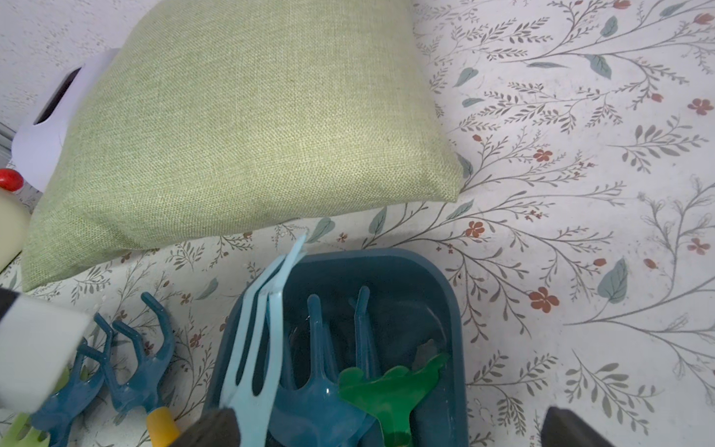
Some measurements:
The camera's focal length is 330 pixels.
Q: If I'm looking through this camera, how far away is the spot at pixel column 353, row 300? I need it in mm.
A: 275 mm.
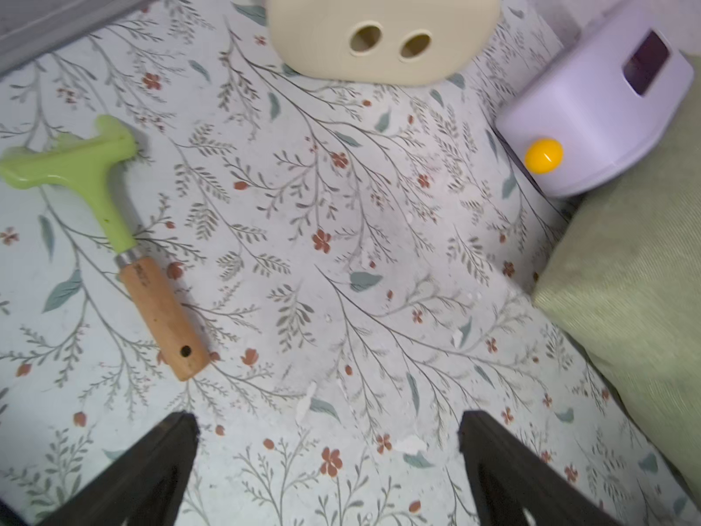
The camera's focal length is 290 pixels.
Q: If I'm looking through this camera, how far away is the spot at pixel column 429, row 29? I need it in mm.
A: 240 mm.
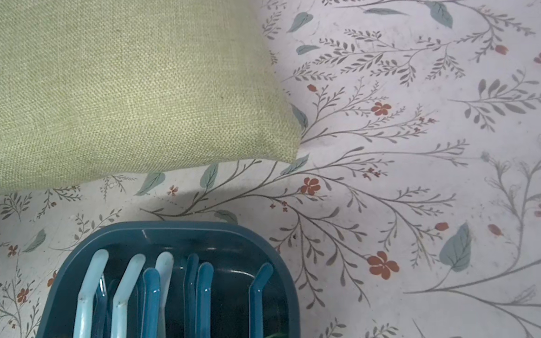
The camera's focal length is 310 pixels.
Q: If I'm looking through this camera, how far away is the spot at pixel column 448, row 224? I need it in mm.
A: 245 mm.
